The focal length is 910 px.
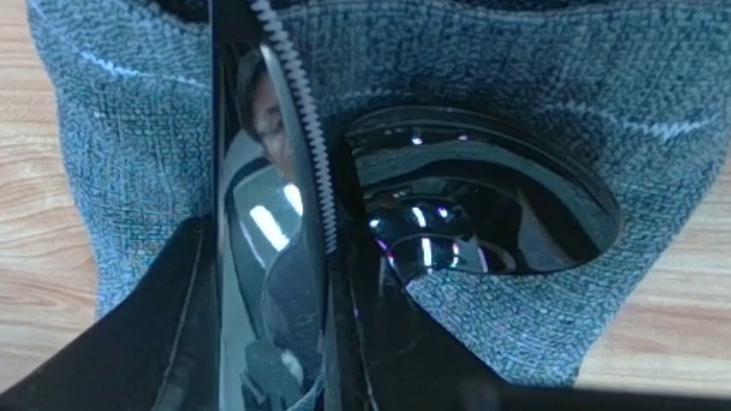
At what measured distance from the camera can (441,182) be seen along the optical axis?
0.121 meters

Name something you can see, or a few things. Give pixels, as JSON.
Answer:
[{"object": "knife", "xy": [265, 109]}]

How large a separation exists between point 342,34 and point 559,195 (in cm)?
3.5

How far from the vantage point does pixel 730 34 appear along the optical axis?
106mm

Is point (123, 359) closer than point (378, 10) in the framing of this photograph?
Yes

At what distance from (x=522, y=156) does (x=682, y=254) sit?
0.053 m

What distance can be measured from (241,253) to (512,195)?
0.125 ft

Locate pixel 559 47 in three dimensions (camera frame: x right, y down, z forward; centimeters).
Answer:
(2.3, -1.9, 11.0)

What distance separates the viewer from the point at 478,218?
4.86 inches

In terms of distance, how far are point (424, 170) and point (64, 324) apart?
5.61 inches

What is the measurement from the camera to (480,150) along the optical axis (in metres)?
0.118

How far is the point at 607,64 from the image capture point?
0.111m

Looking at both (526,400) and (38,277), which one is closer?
(526,400)

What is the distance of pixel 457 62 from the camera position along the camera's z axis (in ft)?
0.375

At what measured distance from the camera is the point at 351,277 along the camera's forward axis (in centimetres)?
11.4

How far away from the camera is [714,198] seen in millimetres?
148

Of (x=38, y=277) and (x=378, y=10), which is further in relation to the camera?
(x=38, y=277)

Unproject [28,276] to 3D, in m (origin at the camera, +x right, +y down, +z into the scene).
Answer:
(-0.083, 0.018, 0.220)
